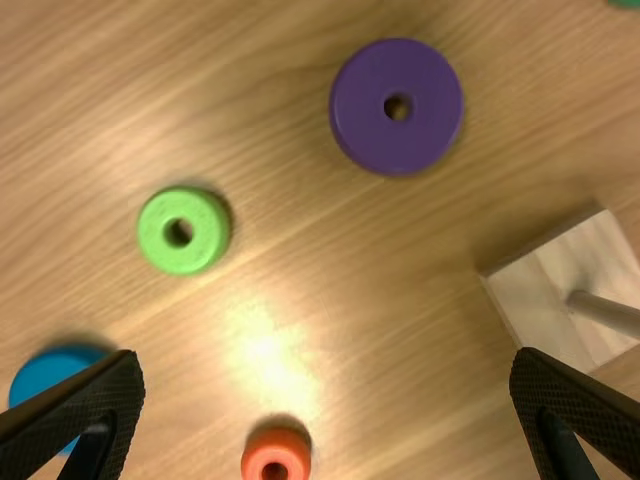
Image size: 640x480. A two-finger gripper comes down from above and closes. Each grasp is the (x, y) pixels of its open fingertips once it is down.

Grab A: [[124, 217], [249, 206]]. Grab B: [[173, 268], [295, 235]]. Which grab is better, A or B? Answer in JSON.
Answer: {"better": "A", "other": "finger_hits_object"}

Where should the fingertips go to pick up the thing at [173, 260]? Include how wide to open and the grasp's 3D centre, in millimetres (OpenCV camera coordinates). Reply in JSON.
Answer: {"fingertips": [[173, 171], [206, 287]], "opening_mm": 73, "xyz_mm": [-81, -5, 236]}

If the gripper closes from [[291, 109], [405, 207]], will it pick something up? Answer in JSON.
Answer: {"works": false, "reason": "slips"}

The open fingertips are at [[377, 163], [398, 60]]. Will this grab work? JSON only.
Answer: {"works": false, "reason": "too_narrow"}

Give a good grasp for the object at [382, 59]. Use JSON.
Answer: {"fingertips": [[336, 59], [444, 165]]}

